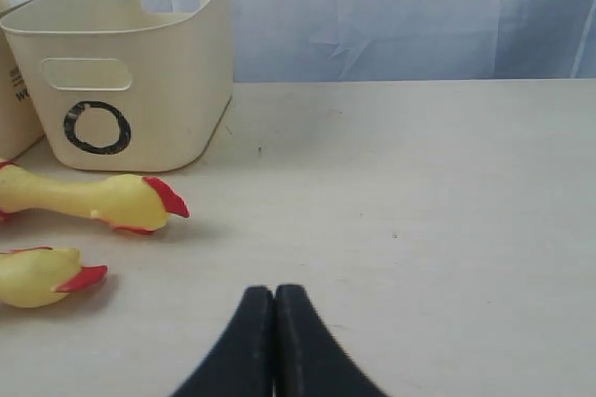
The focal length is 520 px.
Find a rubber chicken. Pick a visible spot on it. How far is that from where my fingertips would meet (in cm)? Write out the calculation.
Where the fingertips would meet: at (272, 322), depth ~ 12.0 cm
Rubber chicken: at (28, 277), depth ~ 34.3 cm
Forward = object depth - fingertip depth = 34.3 - 12.0 = 22.3 cm
Right of the fingertips ~ -16.1 cm
Down from the fingertips ~ 2.9 cm
Distance = sqrt(forward**2 + right**2 + down**2) = sqrt(22.3**2 + (-16.1)**2 + 2.9**2) = 27.7 cm
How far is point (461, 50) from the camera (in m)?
0.756
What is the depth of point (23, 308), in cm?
36.7
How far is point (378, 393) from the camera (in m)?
0.075
